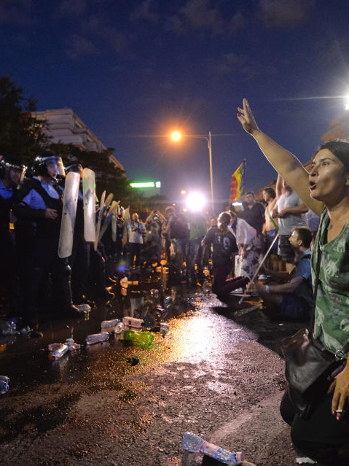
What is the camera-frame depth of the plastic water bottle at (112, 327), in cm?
444.5
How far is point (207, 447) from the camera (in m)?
1.763
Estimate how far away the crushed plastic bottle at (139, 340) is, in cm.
386.3
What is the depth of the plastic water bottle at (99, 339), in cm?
391.8
